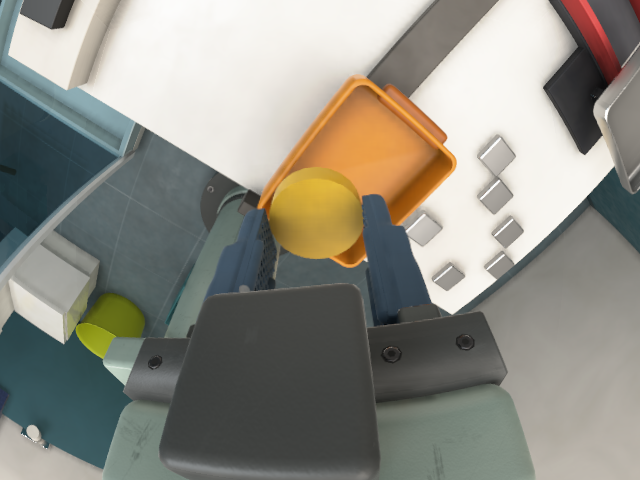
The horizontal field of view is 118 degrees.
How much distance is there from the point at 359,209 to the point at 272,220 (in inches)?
1.73

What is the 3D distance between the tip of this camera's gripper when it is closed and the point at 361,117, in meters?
0.111

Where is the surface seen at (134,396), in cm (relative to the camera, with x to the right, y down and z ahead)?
(-4.8, 4.1, 6.4)

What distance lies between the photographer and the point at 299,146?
21.1 centimetres

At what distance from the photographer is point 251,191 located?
320 mm

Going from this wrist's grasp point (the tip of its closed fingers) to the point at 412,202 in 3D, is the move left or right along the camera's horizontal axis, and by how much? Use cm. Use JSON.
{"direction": "right", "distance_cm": 7.4}

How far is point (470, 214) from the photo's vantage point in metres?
0.340

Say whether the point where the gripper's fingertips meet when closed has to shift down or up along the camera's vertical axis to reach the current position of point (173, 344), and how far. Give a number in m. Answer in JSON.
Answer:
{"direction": "down", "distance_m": 0.037}

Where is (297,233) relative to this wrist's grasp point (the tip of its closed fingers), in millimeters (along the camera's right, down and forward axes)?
(-10, 4, 2)

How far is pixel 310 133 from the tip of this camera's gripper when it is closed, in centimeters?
7.8

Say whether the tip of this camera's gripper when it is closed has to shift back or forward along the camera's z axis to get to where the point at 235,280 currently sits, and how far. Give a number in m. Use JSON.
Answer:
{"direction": "back", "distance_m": 0.049}

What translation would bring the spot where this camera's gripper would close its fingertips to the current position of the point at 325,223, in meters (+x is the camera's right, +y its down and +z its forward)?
(0.004, -0.001, -0.002)

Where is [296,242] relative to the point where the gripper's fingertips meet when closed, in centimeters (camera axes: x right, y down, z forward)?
(-1.1, 0.9, 0.5)

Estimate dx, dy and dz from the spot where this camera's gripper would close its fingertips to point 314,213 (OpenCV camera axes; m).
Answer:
(-0.001, -0.005, -0.005)

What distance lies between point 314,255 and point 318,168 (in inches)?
1.86

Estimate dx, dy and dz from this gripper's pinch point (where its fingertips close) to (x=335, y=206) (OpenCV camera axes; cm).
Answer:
(0.9, -0.8, -0.8)

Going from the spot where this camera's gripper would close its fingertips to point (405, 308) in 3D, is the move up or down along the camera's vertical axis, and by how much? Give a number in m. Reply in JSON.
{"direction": "down", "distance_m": 0.028}

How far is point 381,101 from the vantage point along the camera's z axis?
0.620 feet

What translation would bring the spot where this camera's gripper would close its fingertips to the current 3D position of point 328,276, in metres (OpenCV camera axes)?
(0.044, 0.192, 1.404)

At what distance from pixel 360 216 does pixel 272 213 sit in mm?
44
